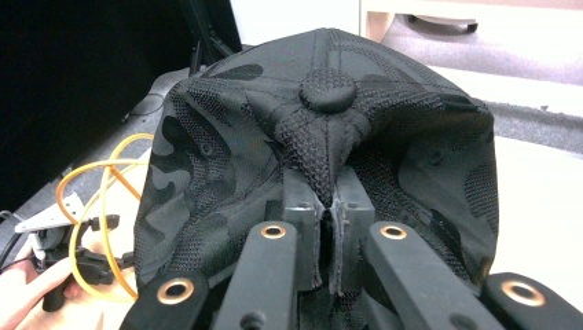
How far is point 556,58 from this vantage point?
142.0 centimetres

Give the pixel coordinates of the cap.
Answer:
[323, 124]

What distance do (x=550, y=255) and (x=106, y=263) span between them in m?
0.574

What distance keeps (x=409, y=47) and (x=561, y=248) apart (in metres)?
1.524

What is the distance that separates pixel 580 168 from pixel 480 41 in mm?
1453

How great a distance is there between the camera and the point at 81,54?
4.219 feet

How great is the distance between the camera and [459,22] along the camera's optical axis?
65.62 inches

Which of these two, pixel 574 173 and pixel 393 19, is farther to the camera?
pixel 393 19

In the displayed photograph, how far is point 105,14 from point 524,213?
163.0cm

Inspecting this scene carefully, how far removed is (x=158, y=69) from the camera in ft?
5.507

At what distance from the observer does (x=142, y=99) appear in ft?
5.476

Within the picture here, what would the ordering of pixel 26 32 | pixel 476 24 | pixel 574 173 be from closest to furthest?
pixel 574 173 → pixel 26 32 → pixel 476 24

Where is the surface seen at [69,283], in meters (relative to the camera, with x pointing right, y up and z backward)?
(-0.315, -0.170, -0.422)

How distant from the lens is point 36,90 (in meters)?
1.178

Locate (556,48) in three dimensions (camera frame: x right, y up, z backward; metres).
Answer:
(1.304, 0.570, -1.461)

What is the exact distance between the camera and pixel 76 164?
1422 millimetres

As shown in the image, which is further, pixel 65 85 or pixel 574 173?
pixel 65 85

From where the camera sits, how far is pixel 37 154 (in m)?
1.262
